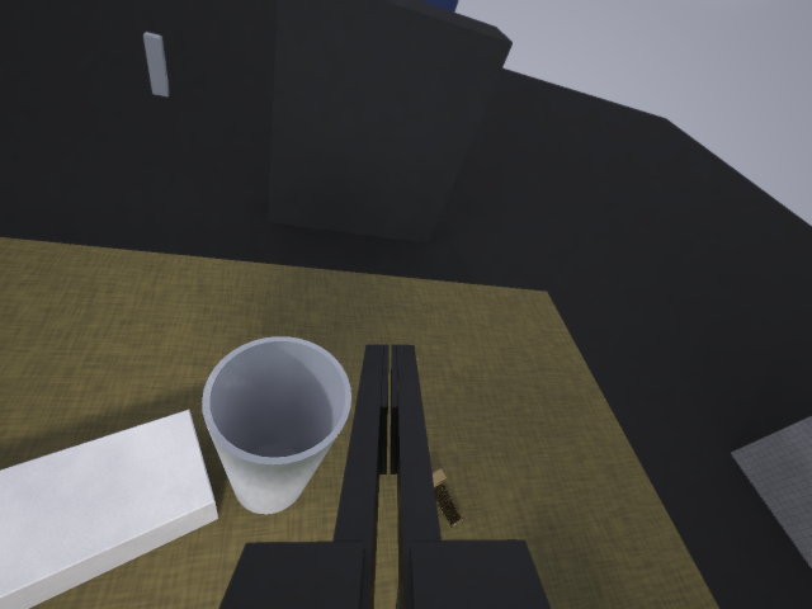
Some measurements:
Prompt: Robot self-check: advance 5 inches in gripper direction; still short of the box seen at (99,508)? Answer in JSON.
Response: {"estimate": false}

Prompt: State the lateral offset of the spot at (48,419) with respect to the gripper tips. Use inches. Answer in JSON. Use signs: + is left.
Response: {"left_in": 8.6}

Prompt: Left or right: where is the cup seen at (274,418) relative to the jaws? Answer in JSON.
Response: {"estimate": "left"}

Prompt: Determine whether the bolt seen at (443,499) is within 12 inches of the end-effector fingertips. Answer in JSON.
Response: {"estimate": true}

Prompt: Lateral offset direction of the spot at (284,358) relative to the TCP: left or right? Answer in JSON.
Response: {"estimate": "left"}

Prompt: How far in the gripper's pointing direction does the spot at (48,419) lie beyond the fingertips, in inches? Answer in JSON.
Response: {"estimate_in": 4.3}

